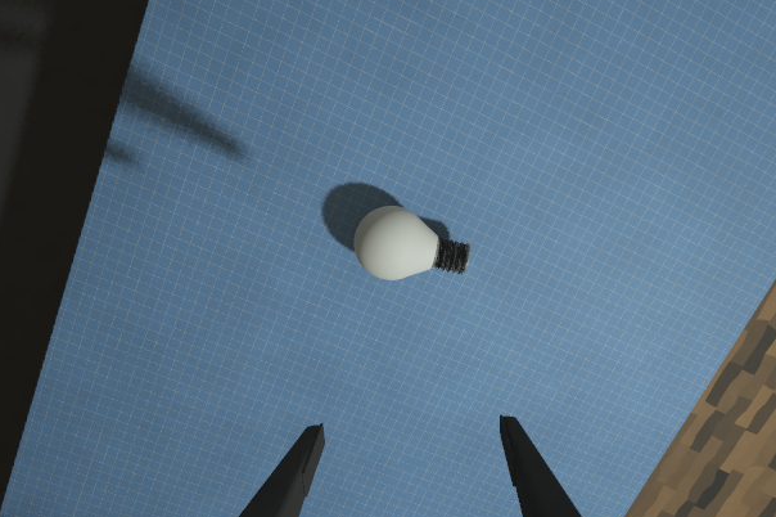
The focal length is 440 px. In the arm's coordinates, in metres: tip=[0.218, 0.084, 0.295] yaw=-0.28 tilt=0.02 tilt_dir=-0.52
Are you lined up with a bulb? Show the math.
Bulb: at (405, 246)
Going straight down, the gripper lands at: (414, 273)
Error right in the picture ≈ -0.004 m
Error up in the picture ≈ 0.036 m
Picture right, in the arm's axes = (cos(yaw), sin(yaw)) = (cos(-0.28), sin(-0.28)) = (0.961, -0.276)
Picture up, in the arm's axes = (-sin(yaw), cos(yaw)) = (0.276, 0.961)
Move = error right × picture right + error up × picture up = -0.004 × (0.961, -0.276) + 0.036 × (0.276, 0.961) = (0.006, 0.036) m
New position = tip + move = (0.218, 0.084) + (0.006, 0.036) = (0.224, 0.120) m
Length of the move = √(0.006² + 0.036²) = 0.036 m
Lined up (within 0.02 m)? 0.036 ≥ 0.02, so no
